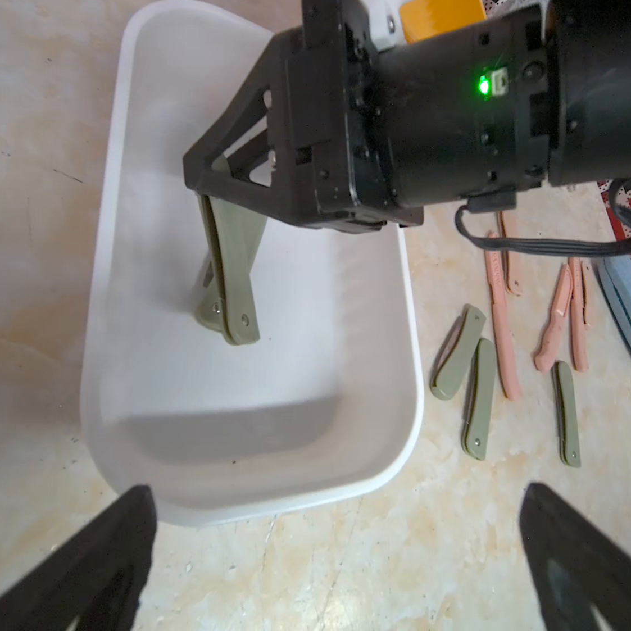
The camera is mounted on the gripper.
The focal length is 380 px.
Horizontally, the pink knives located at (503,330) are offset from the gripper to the right.
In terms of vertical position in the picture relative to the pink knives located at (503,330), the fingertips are further down.
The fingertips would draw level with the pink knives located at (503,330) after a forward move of 254 mm.
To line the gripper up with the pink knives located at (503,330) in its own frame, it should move 167 mm right and 114 mm down.
